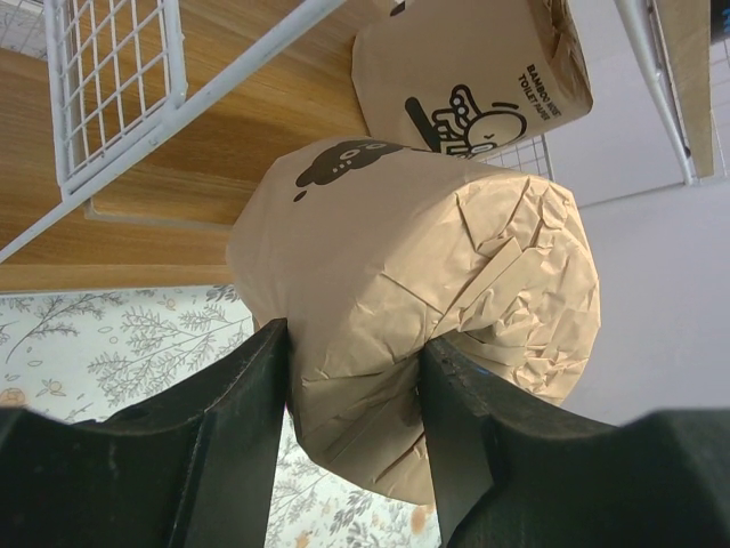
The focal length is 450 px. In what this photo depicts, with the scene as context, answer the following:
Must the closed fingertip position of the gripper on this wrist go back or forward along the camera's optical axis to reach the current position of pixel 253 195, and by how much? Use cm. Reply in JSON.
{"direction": "forward", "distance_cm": 3.5}

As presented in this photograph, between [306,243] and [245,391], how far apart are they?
5.9cm

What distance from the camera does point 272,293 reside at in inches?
5.77

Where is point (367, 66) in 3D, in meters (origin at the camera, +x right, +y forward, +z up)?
(0.007, 0.270, 0.128)

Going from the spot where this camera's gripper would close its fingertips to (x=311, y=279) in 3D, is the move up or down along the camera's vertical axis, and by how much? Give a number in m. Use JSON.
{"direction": "up", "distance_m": 0.018}

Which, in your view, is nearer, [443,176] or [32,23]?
[443,176]

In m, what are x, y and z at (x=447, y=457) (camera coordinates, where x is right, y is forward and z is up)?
(0.019, 0.094, -0.038)

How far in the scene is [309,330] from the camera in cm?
12.2

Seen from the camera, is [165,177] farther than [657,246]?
No

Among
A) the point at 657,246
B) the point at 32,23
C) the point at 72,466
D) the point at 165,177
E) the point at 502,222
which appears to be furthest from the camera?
the point at 657,246

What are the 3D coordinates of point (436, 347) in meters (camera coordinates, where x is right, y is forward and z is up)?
(0.021, 0.116, -0.018)

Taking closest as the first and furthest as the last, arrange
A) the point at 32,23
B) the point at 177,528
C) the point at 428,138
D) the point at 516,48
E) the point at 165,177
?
the point at 177,528 → the point at 165,177 → the point at 516,48 → the point at 428,138 → the point at 32,23

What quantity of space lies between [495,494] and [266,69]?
22.0cm

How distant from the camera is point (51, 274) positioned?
1.122 ft

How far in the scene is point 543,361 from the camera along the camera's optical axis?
0.477 ft

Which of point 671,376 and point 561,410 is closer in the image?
point 561,410

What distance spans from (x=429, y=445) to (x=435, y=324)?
0.105ft

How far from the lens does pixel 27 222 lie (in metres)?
0.335

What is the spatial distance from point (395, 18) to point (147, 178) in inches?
6.83

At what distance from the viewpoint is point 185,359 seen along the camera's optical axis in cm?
43.0

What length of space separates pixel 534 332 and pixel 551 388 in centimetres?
2.8

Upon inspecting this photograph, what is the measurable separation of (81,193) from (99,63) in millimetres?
51

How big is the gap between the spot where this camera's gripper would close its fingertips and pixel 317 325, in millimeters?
32

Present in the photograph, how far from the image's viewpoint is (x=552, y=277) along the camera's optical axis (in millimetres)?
133

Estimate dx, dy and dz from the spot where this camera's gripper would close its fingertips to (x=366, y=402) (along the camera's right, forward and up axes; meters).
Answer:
(0.004, -0.028, -0.016)

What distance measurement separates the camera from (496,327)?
0.131 m

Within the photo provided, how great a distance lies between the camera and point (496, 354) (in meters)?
0.136
